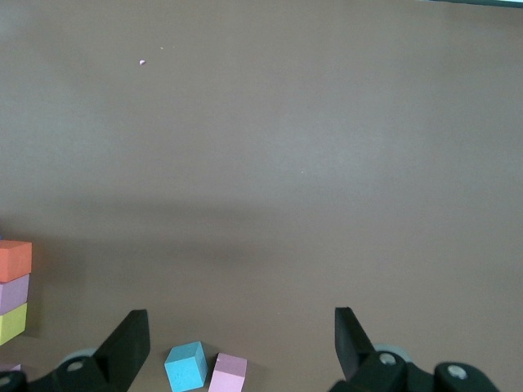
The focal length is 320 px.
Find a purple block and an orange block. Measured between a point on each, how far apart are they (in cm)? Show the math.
Purple block: pixel (13, 291), depth ≈ 59.8 cm
Orange block: pixel (15, 252), depth ≈ 58.9 cm
Offset across the image ≈ 7.7 cm
Depth offset = 59.8 − 58.9 = 0.9 cm
Straight-line distance = √(offset across the image² + depth offset²) = √(7.7² + 0.9²) = 7.8 cm
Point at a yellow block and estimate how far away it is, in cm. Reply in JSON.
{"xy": [13, 320], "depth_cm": 60.8}
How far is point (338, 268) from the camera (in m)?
0.617
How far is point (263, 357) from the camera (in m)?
0.634
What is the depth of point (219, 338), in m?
0.633
